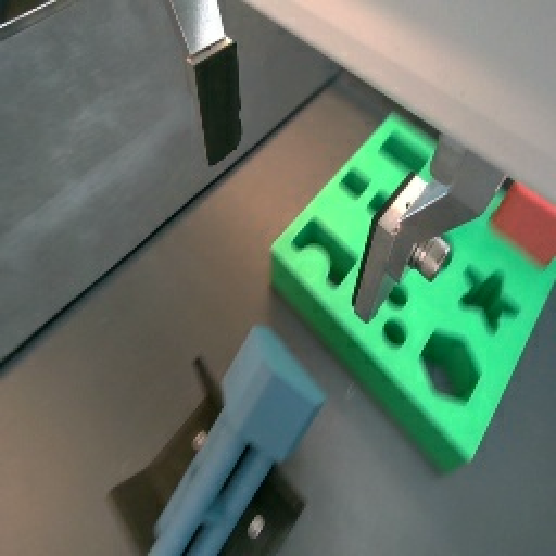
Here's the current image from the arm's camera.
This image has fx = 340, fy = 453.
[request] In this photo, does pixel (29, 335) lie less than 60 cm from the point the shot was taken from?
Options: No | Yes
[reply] Yes
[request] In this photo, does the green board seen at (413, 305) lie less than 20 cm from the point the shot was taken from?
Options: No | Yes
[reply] No
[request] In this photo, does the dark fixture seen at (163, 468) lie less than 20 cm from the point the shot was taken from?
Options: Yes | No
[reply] No
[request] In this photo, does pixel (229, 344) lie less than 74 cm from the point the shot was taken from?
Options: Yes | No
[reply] Yes
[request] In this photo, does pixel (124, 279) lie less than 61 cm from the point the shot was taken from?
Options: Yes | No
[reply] Yes
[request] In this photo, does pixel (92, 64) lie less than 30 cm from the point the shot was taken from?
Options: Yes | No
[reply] No
